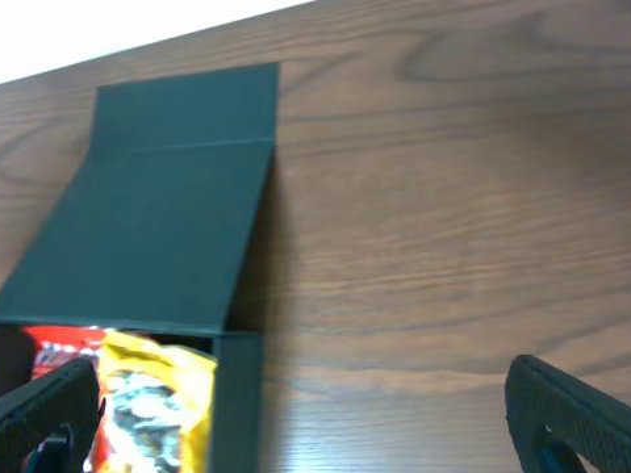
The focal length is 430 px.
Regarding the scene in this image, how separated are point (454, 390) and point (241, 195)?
0.703 ft

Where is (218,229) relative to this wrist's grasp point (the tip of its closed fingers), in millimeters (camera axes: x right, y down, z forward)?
(-69, -40, 226)

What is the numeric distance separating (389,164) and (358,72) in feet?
0.29

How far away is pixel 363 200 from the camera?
34.7cm

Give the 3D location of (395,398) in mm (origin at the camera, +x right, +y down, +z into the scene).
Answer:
(57, 118, 312)

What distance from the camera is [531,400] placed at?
8.8 centimetres

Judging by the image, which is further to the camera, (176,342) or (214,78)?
(214,78)

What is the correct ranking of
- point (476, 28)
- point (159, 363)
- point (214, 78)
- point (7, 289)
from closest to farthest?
point (159, 363) → point (7, 289) → point (476, 28) → point (214, 78)

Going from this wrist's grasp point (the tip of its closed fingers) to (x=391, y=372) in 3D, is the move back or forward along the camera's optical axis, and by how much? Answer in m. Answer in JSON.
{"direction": "forward", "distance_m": 0.222}

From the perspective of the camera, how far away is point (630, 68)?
320 millimetres

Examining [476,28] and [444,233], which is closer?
[444,233]

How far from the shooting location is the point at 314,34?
388 millimetres

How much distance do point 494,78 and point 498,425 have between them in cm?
25.8

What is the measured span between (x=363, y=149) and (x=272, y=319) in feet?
0.52

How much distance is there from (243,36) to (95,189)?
0.664ft

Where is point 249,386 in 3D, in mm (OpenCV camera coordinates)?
(-50, 112, 315)

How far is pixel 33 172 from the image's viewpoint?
0.43 metres

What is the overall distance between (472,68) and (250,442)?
0.34 m

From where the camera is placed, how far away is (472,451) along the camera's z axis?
0.967 feet

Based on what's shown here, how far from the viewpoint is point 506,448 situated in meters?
0.29

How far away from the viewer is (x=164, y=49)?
0.43m

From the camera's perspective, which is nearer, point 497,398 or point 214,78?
point 497,398

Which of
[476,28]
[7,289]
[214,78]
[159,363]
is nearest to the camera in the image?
[159,363]

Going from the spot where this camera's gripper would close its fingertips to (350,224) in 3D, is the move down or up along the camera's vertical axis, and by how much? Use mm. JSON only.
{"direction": "up", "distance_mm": 45}

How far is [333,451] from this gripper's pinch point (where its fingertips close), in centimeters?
25.3

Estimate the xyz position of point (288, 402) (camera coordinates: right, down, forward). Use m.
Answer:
(-0.021, 0.128, 0.329)

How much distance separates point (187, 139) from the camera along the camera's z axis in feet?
1.30
